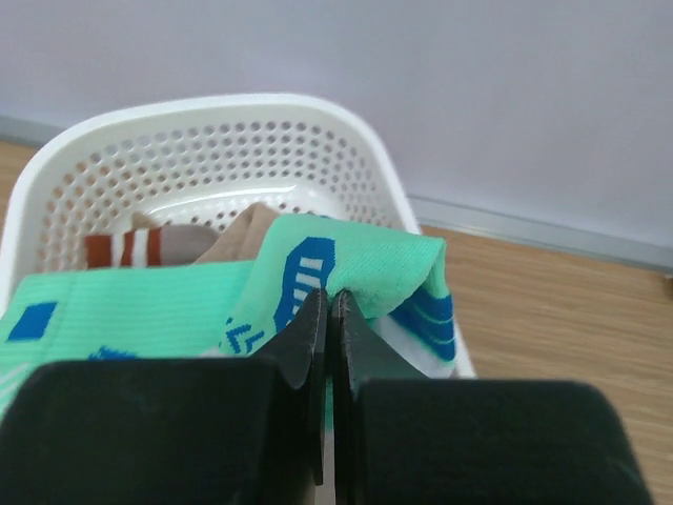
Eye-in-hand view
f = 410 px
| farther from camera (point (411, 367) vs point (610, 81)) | Point (610, 81) |
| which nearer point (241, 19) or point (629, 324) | Point (241, 19) |
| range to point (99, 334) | 208 mm |
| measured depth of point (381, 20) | 252 mm |
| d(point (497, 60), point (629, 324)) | 240 mm |
